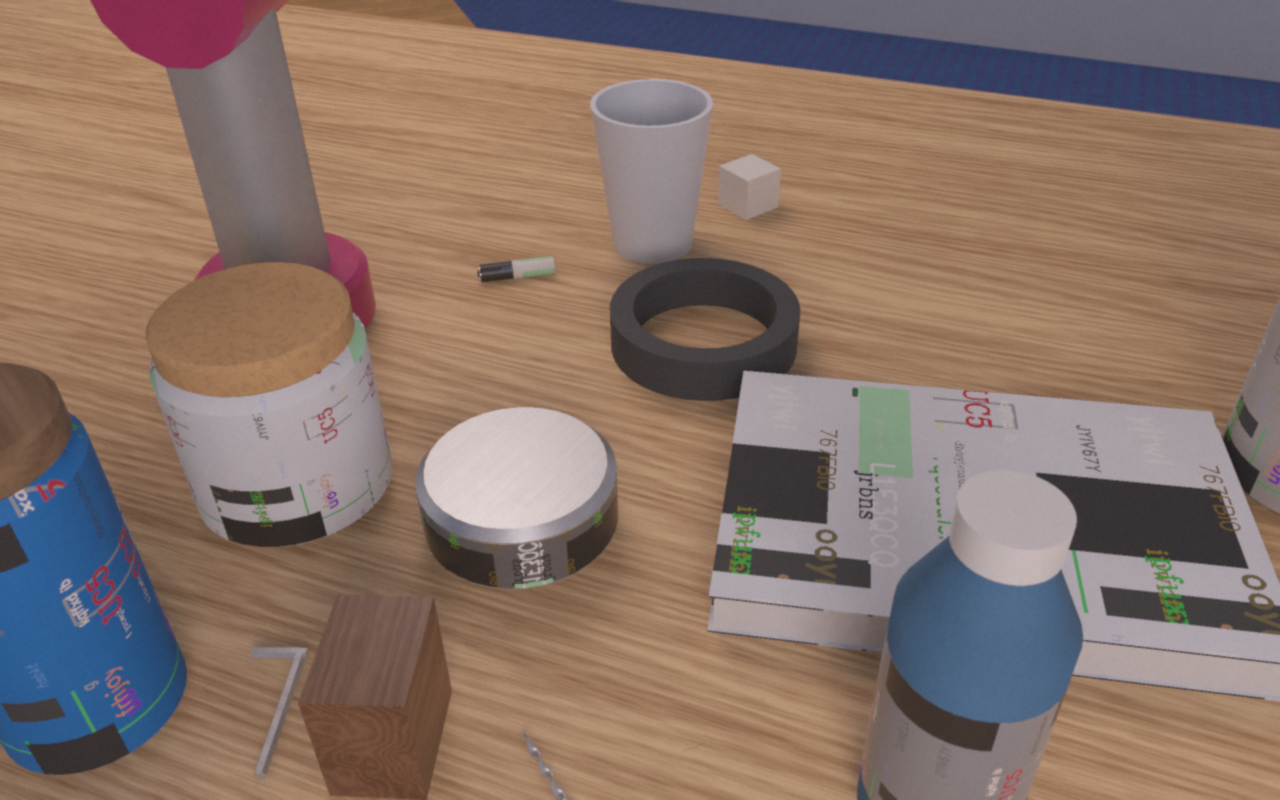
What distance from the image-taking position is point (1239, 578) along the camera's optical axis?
16.39 inches

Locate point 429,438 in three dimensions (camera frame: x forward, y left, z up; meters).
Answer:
(0.523, 0.102, -0.019)

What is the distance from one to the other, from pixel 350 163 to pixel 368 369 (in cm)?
35.7

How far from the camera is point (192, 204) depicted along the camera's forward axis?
719mm

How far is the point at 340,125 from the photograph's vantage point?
81.6cm

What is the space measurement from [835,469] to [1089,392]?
0.537ft

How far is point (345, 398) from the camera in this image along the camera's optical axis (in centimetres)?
43.8

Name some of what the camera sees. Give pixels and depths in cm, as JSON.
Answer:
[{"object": "bottle", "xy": [977, 650], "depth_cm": 28.6}]

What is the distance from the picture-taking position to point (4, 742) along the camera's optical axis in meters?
0.368

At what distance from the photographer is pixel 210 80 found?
1.613ft

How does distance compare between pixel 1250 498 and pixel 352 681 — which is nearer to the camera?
pixel 352 681

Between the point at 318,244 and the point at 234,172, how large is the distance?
6.2 centimetres

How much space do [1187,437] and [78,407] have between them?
534 mm

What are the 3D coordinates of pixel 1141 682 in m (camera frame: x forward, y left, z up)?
(0.403, -0.188, -0.106)

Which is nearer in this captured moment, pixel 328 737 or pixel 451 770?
pixel 328 737

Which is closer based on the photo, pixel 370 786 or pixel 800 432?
pixel 370 786

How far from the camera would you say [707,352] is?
535mm

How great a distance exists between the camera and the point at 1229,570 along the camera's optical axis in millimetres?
420
